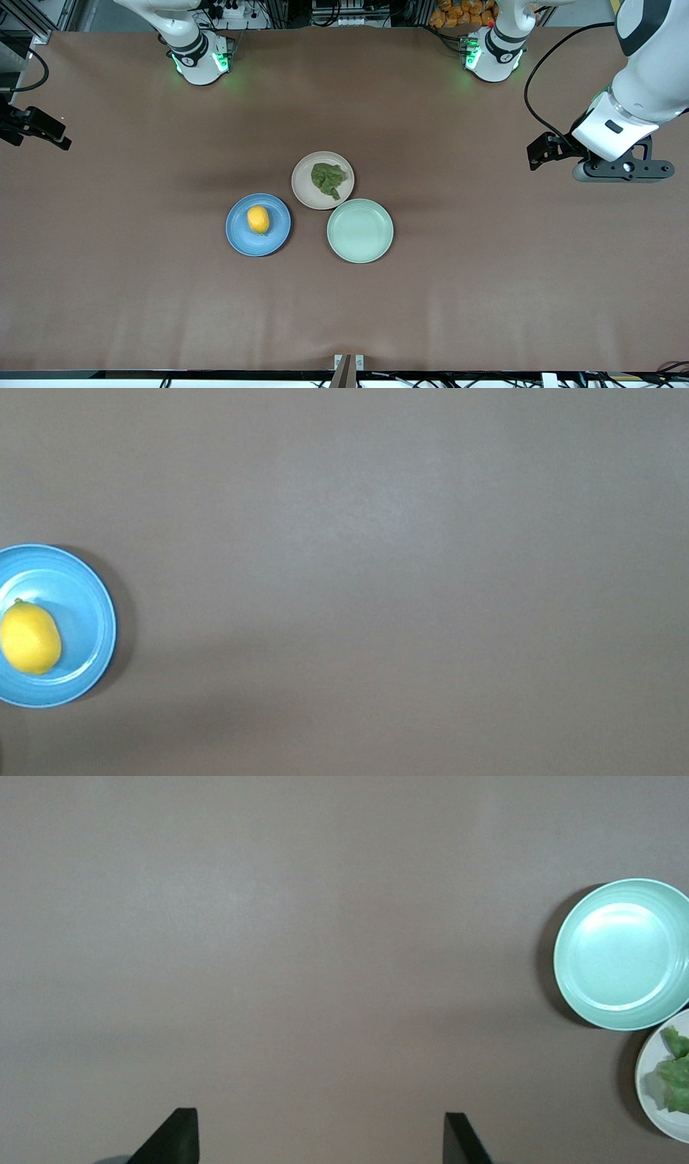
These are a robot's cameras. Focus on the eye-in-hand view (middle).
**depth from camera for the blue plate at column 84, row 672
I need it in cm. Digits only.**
61.5

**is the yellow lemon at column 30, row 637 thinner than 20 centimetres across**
yep

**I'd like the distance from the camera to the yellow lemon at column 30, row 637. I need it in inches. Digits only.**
22.3

